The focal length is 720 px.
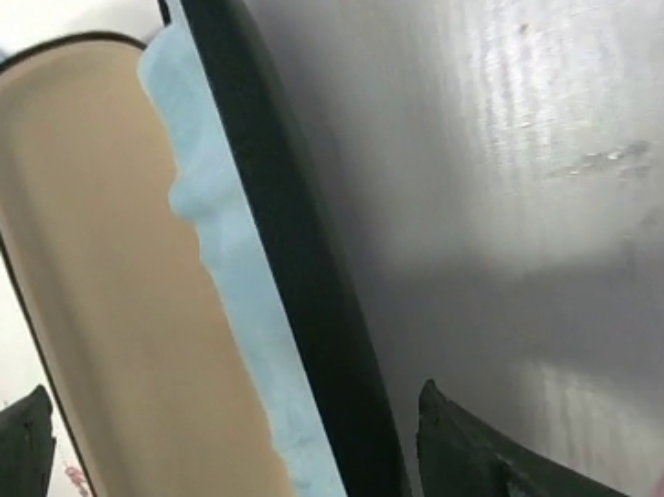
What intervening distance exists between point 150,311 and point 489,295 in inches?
3.57

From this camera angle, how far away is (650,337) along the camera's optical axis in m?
0.15

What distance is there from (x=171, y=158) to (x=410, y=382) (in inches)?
3.46

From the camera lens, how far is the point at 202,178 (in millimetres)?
180

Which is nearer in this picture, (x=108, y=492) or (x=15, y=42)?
(x=108, y=492)

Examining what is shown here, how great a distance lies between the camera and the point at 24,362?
280 mm

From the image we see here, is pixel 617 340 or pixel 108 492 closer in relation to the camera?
pixel 617 340

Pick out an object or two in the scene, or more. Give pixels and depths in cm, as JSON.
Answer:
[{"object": "open black case", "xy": [149, 404], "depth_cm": 19.4}]

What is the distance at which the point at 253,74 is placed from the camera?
0.13 m

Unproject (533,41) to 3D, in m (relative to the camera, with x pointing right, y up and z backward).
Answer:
(0.039, 0.040, -0.149)

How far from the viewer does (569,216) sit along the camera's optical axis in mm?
152

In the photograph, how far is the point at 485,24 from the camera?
0.504 ft

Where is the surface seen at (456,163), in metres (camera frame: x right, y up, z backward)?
(0.027, 0.018, -0.163)

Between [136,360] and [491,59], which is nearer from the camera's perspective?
[491,59]

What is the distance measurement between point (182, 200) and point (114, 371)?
5.2 centimetres

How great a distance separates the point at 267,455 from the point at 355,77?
0.10 meters

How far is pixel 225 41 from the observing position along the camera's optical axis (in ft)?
0.45

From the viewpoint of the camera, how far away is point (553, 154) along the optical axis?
0.498 feet
